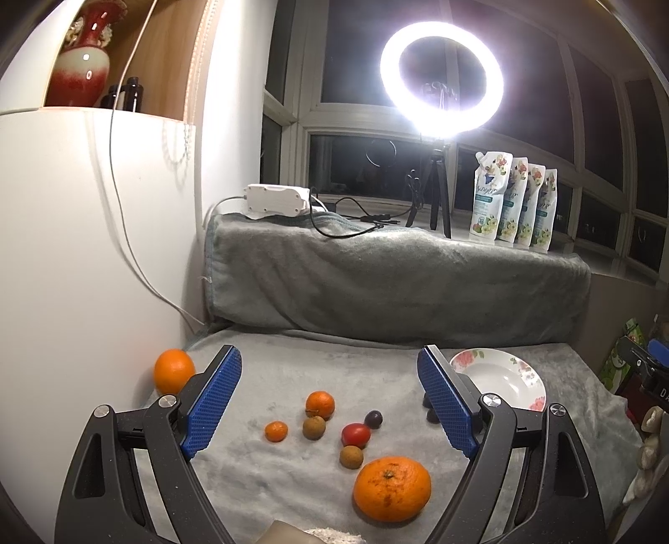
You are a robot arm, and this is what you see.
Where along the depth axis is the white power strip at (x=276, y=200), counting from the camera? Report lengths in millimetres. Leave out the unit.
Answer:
432
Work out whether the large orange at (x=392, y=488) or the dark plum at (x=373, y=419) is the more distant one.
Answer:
dark plum
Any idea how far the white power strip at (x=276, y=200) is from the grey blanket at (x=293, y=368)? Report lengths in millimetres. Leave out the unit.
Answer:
286
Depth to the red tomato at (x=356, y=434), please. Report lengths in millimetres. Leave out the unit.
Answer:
251
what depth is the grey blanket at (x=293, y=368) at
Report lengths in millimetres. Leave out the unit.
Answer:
383
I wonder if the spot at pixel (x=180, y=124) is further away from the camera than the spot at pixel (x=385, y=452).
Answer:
yes
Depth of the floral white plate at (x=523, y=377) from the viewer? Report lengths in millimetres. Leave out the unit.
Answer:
317
